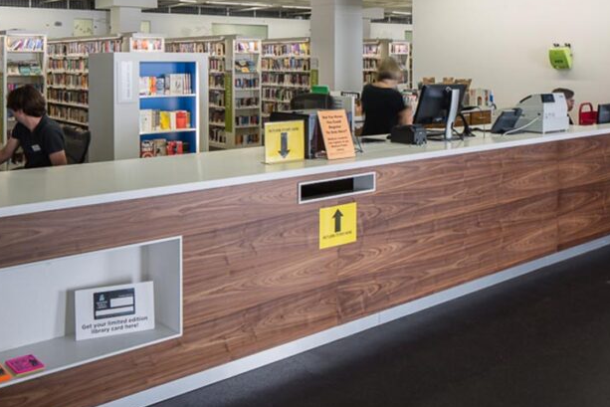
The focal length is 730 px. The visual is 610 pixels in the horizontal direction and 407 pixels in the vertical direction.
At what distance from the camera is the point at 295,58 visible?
14451 millimetres

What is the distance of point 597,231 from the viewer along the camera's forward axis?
6.27 m

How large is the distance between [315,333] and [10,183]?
176 cm

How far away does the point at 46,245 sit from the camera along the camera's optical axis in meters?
2.84

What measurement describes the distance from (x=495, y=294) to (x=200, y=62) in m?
4.46

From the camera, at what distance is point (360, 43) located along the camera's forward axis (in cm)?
1251

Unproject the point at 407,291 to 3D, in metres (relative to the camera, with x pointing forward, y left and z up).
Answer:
(4.48, -0.62, -0.53)

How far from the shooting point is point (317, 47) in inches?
486

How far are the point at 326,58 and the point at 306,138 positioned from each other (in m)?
8.32

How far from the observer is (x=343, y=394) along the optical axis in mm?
3499

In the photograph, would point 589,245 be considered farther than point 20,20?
No

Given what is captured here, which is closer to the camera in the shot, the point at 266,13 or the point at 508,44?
the point at 508,44

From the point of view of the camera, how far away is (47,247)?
2.84 meters

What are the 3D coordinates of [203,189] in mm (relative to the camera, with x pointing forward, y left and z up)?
(3351, 470, 64)

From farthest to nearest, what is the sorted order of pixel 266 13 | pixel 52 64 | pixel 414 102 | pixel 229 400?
pixel 266 13
pixel 52 64
pixel 414 102
pixel 229 400

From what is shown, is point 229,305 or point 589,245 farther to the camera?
point 589,245

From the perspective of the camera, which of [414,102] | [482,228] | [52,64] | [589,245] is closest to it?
[482,228]

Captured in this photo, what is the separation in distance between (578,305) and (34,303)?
345cm

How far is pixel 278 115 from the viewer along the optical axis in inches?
181

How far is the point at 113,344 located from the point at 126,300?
0.22 metres

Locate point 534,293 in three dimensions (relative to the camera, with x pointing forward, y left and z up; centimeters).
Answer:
(514, -159, -62)

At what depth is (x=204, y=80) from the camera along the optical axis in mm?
8118

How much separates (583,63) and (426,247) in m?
5.92
